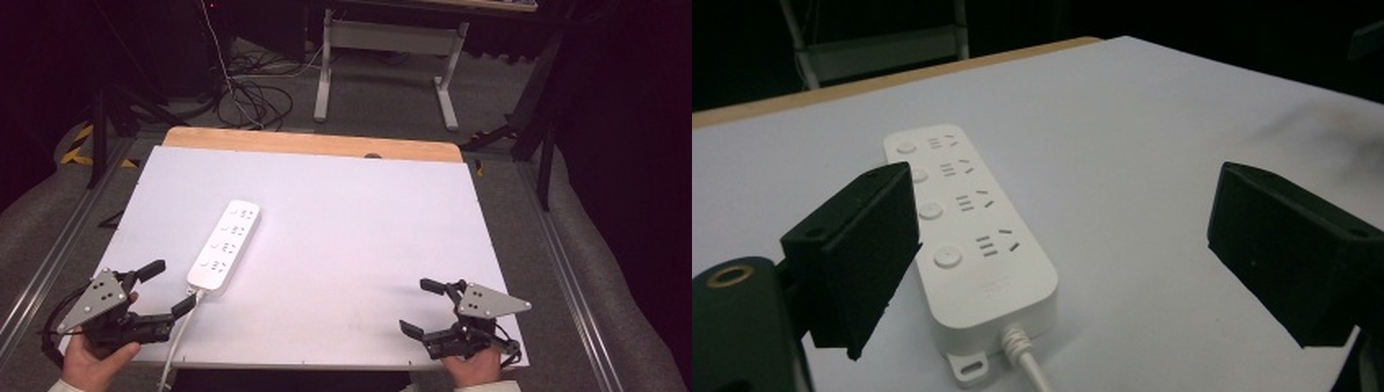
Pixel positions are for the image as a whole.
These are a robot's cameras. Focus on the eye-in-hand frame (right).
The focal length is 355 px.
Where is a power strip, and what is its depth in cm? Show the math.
Location: (965, 227)
Opposite edges: (918, 263), (1030, 231)
Size in pixels = sqrt((1030 - 918)**2 + (263 - 231)**2) = 116 px
Real size ~ 6.6 cm
Depth = focal length * real size / size in pixels = 355 * 6.6 / 116 = 20.2 cm
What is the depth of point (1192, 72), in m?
0.573
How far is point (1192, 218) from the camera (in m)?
0.274
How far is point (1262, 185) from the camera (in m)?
0.081
